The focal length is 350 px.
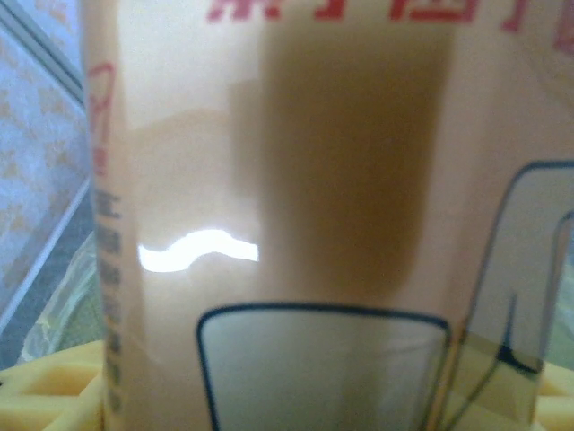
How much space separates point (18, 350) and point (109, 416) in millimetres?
608

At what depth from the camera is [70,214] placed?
61.7 cm

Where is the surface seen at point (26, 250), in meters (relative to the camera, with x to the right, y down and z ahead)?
(-0.478, 0.068, 0.628)

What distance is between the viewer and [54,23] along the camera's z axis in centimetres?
54.3

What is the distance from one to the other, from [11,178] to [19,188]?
0.85 inches

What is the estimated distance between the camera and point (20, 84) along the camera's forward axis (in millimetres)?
574

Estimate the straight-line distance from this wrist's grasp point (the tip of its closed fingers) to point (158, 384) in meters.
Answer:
0.044

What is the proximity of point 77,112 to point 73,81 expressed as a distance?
0.068 metres

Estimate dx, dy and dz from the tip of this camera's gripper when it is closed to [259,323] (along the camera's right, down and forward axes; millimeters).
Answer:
(-5, -19, -41)

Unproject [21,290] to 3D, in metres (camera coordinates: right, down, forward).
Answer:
(-0.431, 0.125, 0.557)

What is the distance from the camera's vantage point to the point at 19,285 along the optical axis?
0.625m

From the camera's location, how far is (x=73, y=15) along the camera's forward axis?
1.698 feet

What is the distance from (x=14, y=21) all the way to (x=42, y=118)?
0.152 meters

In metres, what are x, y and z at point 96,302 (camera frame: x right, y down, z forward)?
(-0.114, 0.053, 0.205)

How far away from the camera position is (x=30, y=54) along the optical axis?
1.879 ft

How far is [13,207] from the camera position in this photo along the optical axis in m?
0.595

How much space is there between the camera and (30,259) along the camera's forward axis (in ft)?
2.092

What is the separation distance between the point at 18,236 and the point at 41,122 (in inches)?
8.08

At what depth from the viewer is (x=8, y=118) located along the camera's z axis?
0.565m

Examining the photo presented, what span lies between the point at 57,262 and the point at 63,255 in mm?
13
